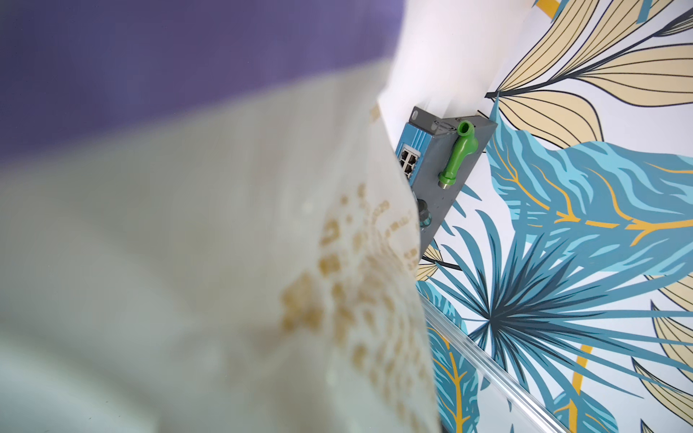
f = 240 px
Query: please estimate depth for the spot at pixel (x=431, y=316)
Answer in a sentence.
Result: The spot at pixel (x=431, y=316) has a depth from the camera of 28.9 inches.
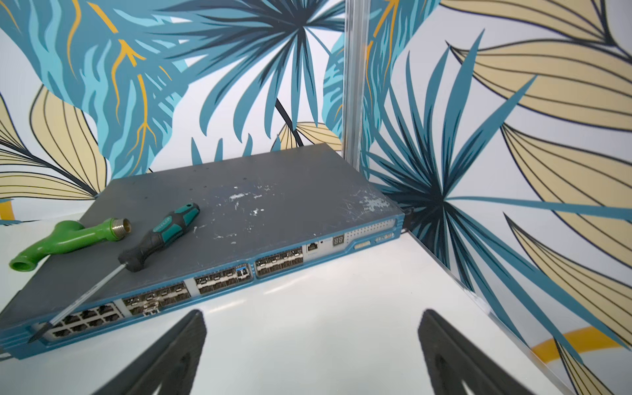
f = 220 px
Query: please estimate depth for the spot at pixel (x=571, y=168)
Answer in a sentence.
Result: The spot at pixel (x=571, y=168) has a depth from the camera of 7.3 inches.
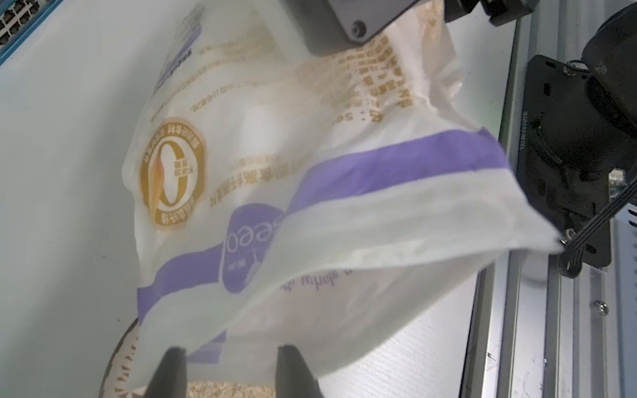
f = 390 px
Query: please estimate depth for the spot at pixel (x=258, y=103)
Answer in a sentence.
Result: The spot at pixel (x=258, y=103) has a depth from the camera of 5.5 inches.
